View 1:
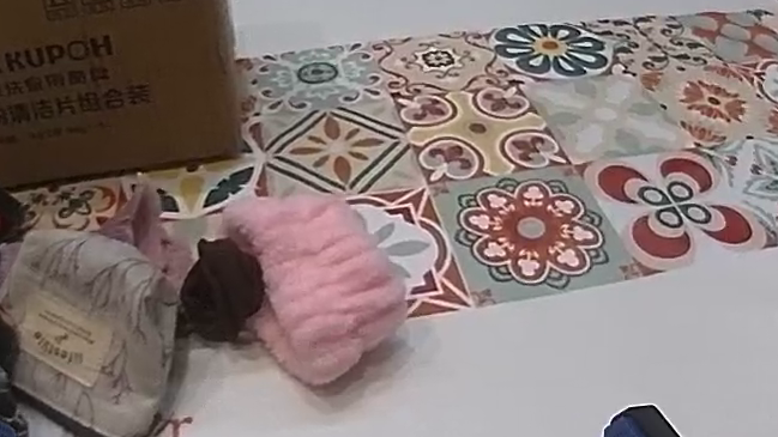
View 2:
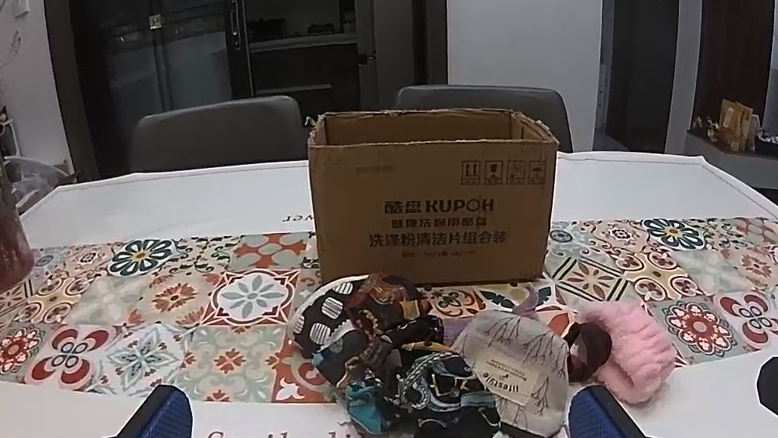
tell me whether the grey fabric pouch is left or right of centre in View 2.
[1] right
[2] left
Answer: [1]
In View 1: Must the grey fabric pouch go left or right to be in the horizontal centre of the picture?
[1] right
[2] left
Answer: [1]
